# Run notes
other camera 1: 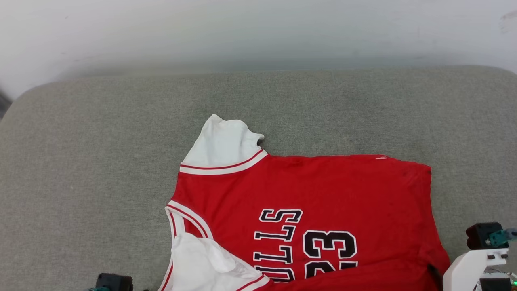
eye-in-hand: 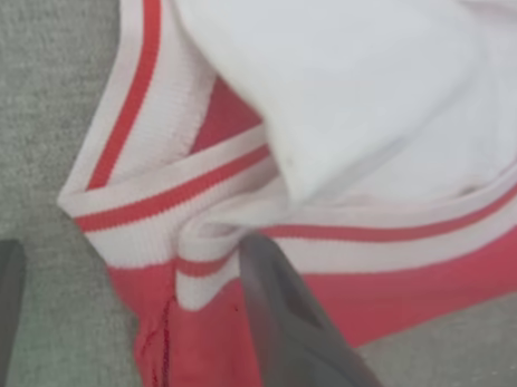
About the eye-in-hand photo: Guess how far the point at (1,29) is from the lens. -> 10.5 centimetres
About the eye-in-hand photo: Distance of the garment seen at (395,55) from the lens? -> 11.4 centimetres
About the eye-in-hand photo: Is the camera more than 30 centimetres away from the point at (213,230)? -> no
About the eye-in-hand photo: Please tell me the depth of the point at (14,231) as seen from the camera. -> 10.4 centimetres
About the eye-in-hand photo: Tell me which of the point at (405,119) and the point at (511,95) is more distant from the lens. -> the point at (511,95)
